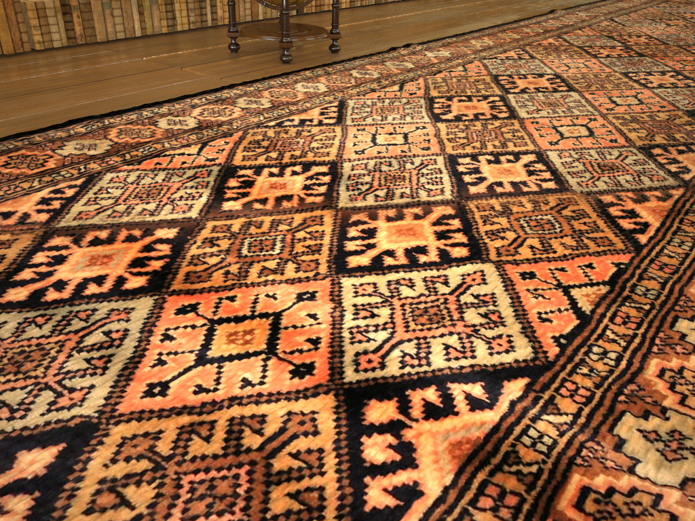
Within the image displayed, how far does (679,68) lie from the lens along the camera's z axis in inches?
258

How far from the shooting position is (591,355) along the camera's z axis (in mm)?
2174

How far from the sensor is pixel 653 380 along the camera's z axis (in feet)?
6.76

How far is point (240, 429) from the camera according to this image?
1806mm

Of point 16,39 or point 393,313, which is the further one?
point 16,39

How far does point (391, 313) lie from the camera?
235 centimetres

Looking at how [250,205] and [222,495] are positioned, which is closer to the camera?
[222,495]

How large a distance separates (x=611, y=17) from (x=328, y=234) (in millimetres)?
8881

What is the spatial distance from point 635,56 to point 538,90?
7.88ft

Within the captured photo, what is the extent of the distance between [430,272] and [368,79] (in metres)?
3.48

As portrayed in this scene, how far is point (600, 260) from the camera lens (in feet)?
9.08

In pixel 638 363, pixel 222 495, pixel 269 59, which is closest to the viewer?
pixel 222 495

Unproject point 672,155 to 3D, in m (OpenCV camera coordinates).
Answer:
(2.21, -0.80, 4.08)

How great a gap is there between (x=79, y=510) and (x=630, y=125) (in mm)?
4581

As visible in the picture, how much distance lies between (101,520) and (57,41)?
20.2ft

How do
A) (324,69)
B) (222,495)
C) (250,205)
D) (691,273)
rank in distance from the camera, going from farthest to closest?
(324,69)
(250,205)
(691,273)
(222,495)

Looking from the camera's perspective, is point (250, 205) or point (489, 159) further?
point (489, 159)

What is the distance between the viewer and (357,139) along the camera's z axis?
4.14 metres

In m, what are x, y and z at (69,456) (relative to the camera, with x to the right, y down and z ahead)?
(-0.78, 0.52, 1.70)

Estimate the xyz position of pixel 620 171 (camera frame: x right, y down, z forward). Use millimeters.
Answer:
(1703, -631, 3751)

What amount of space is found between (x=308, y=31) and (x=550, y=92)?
2.70m

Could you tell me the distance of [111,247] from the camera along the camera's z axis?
8.93 feet

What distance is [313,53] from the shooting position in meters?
6.69
